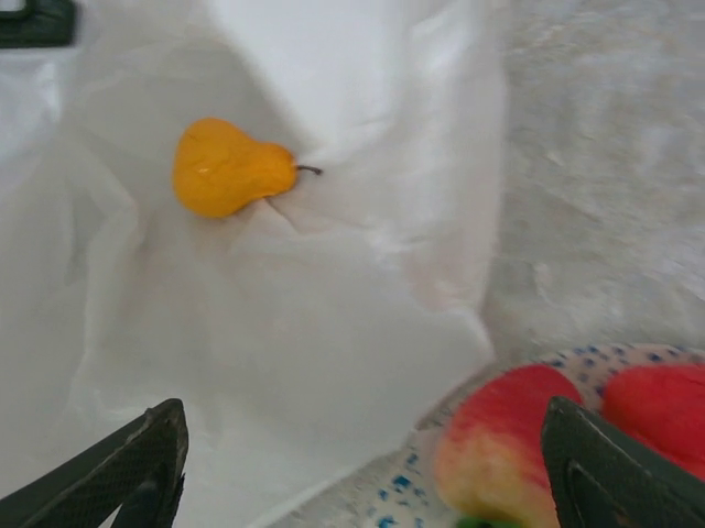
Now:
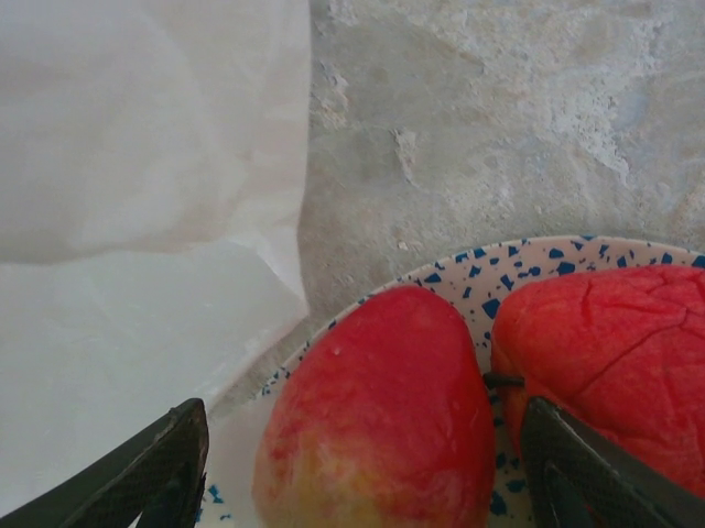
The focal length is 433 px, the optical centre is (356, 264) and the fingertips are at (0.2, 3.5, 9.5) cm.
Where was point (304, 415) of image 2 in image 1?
[474, 420]
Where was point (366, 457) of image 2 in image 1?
[512, 444]
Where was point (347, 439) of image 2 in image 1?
[501, 434]
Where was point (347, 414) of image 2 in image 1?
[501, 422]
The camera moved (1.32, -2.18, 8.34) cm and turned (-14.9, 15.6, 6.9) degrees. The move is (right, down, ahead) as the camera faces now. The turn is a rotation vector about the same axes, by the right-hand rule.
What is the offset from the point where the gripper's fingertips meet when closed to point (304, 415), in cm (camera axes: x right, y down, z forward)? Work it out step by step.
Same point in image 1: (474, 420)
Lens distortion: small
With the camera's turn undone = (474, 420) rotated by (14.9, -15.6, -6.9) degrees = (360, 291)
Shift in y = 291 - 415 = -124 px
Pixels from centre = 291 - 264 = 27 px
Depth = (focal length * move down - pixels from centre * move ahead) / shift = (433 * (-2.18) - 27 * 8.34) / (-124) = (-943.94 - 225.18) / (-124) = -1169.12 / (-124) = 9.4 cm
Right of the camera = (x - centre x) * depth / focal length = (304 - 356) * 9.4 / 433 = -1.1 cm
Down from the camera = (y - centre y) * depth / focal length = (415 - 264) * 9.4 / 433 = 3.3 cm
From the fingertips = (right, down, depth) - fingertips = (-1.1, 3.3, 9.4) - (0.2, 3.5, 9.5) = (-1.3, -0.2, -0.1) cm
Between the fingers? yes
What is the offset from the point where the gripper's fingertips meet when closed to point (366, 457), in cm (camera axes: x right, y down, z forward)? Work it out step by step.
Same point in image 1: (512, 444)
Lens distortion: small
With the camera's turn undone = (512, 444) rotated by (14.9, -15.6, -6.9) degrees = (394, 305)
Shift in y = 305 - 457 = -152 px
Pixels from centre = 305 - 264 = 41 px
Depth = (focal length * move down - pixels from centre * move ahead) / shift = (433 * (-2.18) - 41 * 8.34) / (-152) = (-943.94 - 341.94) / (-152) = -1285.88 / (-152) = 8.5 cm
Right of the camera = (x - centre x) * depth / focal length = (366 - 356) * 8.5 / 433 = 0.2 cm
Down from the camera = (y - centre y) * depth / focal length = (457 - 264) * 8.5 / 433 = 3.8 cm
From the fingertips = (right, down, depth) - fingertips = (0.2, 3.8, 8.5) - (0.2, 3.5, 9.5) = (0.0, 0.3, -1.0) cm
Between the fingers? yes
